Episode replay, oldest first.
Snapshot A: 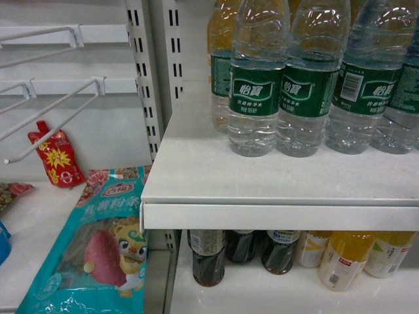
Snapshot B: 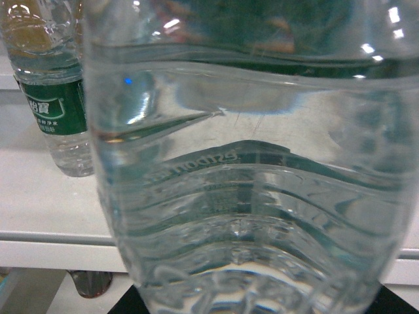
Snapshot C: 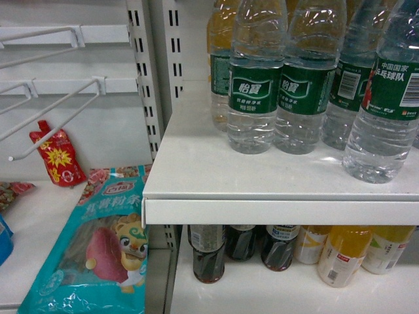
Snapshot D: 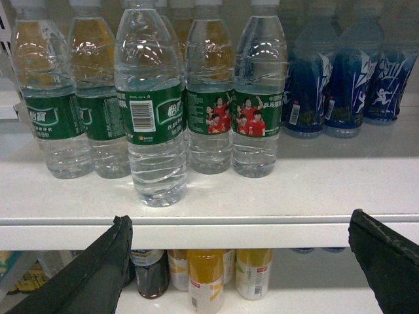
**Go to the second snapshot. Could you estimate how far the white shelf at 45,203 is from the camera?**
Approximately 27.8 centimetres

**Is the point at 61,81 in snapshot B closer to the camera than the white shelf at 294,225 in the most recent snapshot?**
Yes

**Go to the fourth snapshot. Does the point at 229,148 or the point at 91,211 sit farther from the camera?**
The point at 229,148

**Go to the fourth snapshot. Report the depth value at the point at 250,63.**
Approximately 29.2 centimetres

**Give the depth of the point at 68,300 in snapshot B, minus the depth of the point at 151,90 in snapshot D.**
24.0 centimetres

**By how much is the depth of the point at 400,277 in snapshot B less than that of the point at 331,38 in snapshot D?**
16.9 centimetres

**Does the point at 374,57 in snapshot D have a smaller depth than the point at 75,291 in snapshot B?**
Yes

